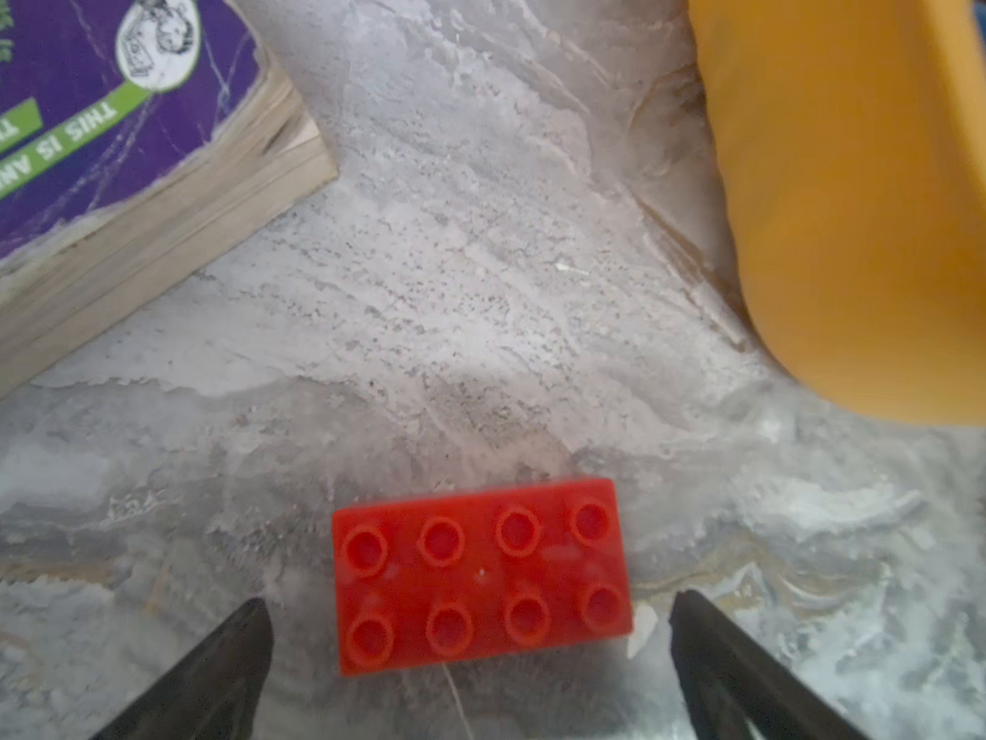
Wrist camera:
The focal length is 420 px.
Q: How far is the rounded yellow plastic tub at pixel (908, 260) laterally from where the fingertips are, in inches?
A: Right: 2.9 in.
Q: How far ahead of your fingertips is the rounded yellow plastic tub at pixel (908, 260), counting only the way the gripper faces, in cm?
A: 0.7 cm.
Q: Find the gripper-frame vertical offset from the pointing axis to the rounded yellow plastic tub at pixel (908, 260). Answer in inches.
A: Up: 2.9 in.
